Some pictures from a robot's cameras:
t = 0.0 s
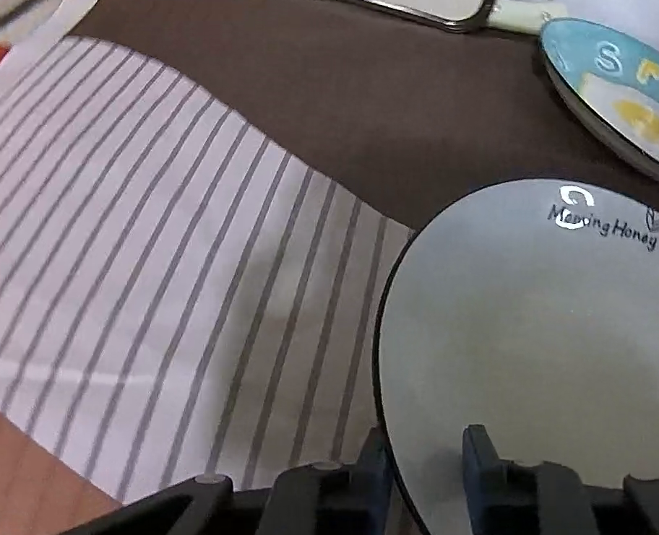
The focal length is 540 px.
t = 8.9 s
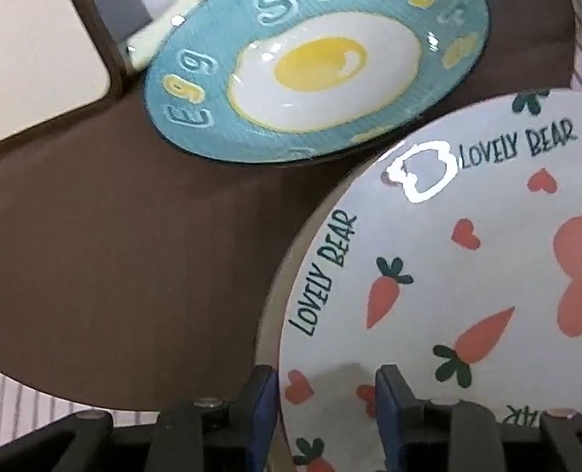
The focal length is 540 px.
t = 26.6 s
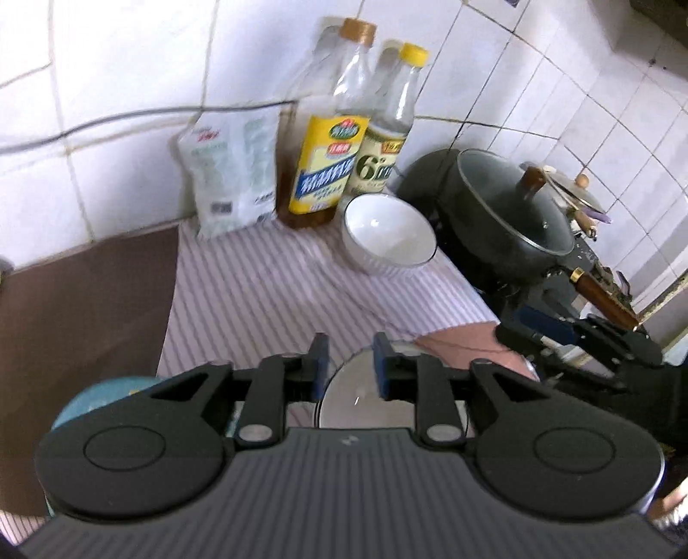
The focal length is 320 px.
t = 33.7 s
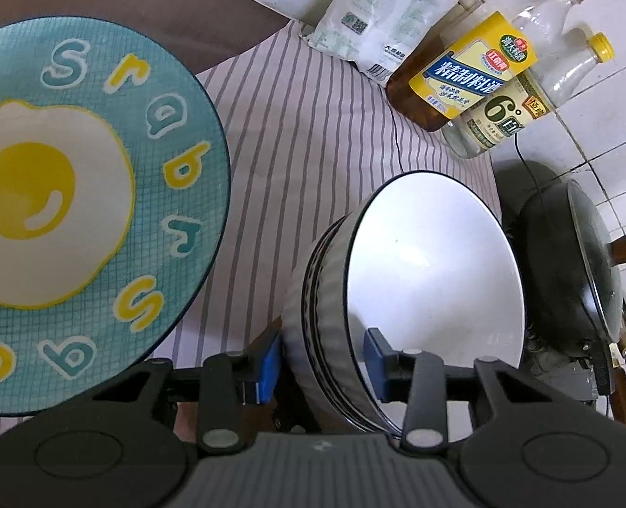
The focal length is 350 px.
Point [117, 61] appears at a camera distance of 0.146 m.
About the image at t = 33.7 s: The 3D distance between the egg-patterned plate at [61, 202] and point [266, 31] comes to 0.251 m.
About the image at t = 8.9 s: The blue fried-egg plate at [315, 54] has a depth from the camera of 0.315 m.
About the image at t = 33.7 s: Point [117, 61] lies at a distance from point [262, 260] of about 0.148 m.
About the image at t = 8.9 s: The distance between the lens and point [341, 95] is 0.287 m.
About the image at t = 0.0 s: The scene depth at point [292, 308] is 0.198 m.
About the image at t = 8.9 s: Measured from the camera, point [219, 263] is 0.253 m away.
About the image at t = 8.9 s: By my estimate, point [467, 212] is 0.193 m from the camera.
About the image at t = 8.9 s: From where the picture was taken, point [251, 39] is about 0.342 m away.
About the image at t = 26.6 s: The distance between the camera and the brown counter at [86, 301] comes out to 0.262 m.
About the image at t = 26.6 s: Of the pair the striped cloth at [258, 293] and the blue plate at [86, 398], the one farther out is the striped cloth.
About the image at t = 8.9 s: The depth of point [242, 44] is 0.341 m.
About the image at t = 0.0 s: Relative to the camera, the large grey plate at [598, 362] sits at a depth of 0.191 m.
